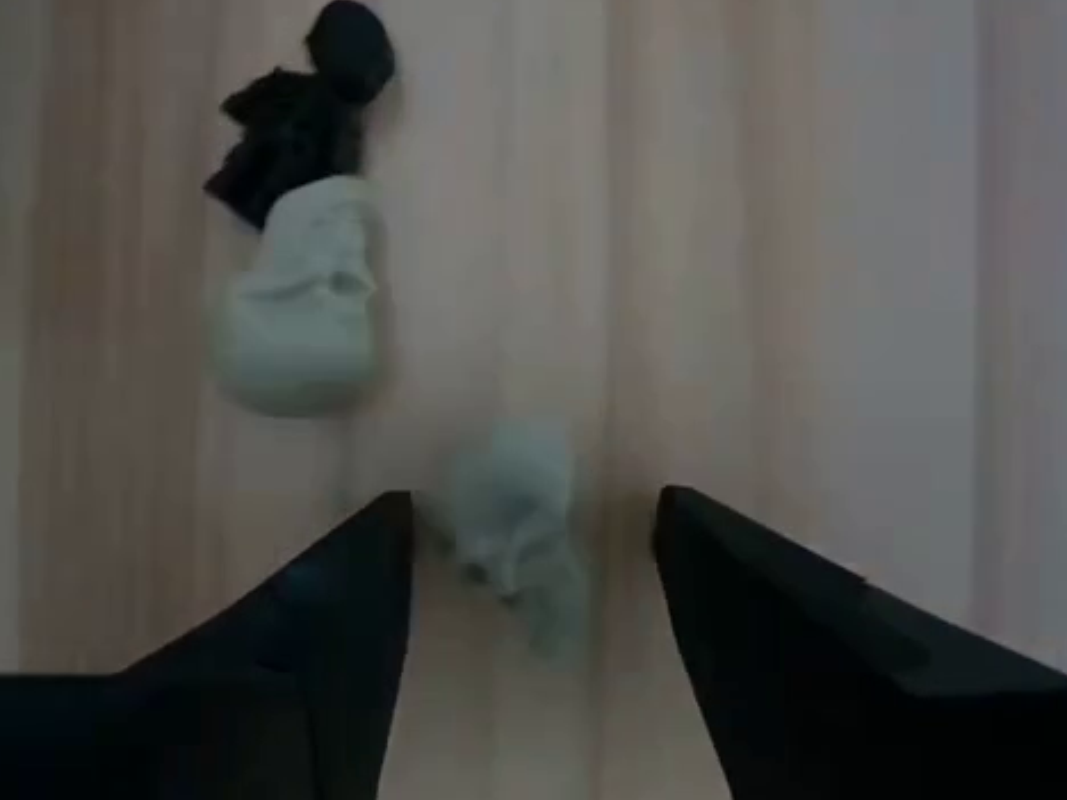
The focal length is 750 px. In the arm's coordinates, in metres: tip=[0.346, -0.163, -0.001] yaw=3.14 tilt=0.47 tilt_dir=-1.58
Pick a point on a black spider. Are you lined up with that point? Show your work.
Black spider: pixel (308, 103)
Where the gripper would land: (533, 521)
Offset right in the picture ≈ -0.033 m
Offset up in the picture ≈ 0.059 m
Picture right, in the arm's axes = (cos(yaw), sin(yaw)) = (cos(3.14), sin(3.14)) = (-1.000, 0.002)
Picture up, in the arm's axes = (-sin(yaw), cos(yaw)) = (-0.002, -1.000)
Move = offset right × picture right + offset up × picture up = -0.033 × (-1.000, 0.002) + 0.059 × (-0.002, -1.000) = (0.033, -0.059) m
Goal = tip + move = (0.346, -0.163) + (0.033, -0.059) = (0.379, -0.222) m
Distance to move = √(0.033² + (-0.059)²) = 0.068 m
Lined up (within 0.02 m)? 0.068 ≥ 0.02, so no
